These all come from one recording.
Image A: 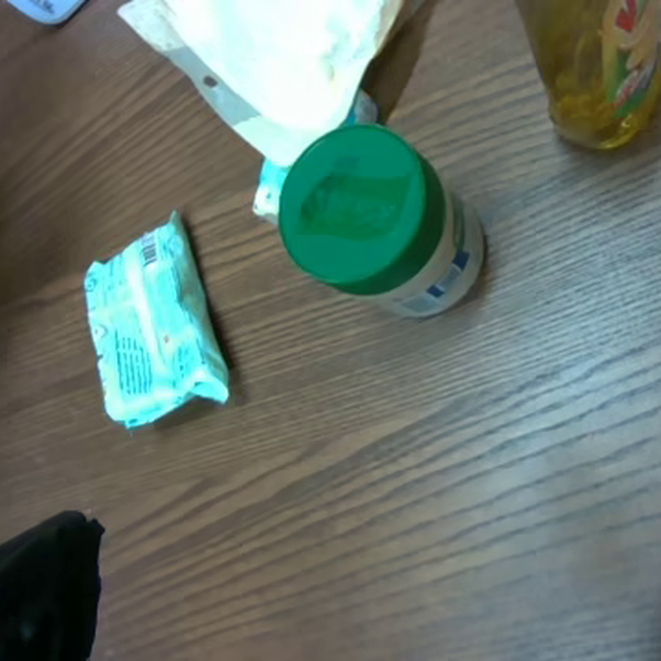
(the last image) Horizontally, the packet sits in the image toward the left.
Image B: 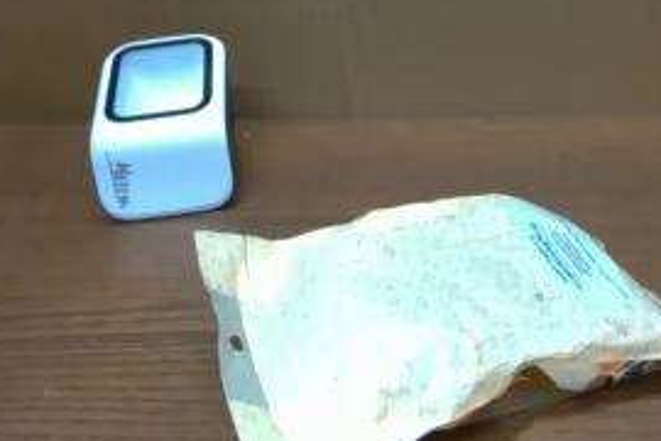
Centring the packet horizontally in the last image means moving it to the left.
